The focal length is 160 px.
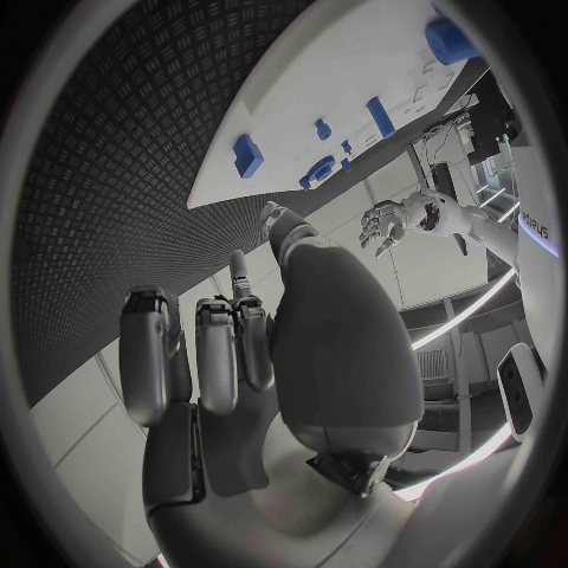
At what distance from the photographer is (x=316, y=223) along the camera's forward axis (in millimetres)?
1494

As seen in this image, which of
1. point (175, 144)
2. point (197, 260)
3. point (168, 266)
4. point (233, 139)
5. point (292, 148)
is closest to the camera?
point (175, 144)

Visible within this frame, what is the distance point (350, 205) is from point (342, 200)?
0.09 m

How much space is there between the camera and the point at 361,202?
1.30 m

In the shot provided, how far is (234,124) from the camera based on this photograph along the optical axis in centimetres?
9.1

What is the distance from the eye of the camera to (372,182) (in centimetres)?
116.5

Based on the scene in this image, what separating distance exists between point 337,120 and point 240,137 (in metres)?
0.12

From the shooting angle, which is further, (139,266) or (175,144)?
(139,266)

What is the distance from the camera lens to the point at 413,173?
891 millimetres

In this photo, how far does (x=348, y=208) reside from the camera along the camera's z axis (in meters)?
1.37

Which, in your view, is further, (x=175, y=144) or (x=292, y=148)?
(x=292, y=148)

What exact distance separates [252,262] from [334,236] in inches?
31.21

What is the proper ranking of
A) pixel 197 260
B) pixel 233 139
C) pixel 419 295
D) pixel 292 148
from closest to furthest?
1. pixel 233 139
2. pixel 292 148
3. pixel 197 260
4. pixel 419 295

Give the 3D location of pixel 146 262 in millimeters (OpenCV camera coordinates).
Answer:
(-198, -26, 189)

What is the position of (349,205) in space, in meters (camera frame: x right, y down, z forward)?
(0.654, -0.591, 1.353)

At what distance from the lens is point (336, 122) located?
0.14m

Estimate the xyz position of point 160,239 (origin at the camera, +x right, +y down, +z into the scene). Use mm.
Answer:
(-153, -46, 170)

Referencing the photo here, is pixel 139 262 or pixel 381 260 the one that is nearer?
pixel 139 262

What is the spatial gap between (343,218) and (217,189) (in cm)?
147.7

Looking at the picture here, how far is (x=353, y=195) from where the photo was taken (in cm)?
131.4

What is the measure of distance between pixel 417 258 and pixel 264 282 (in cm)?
146.1

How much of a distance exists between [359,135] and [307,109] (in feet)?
0.60

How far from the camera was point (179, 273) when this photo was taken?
0.37m
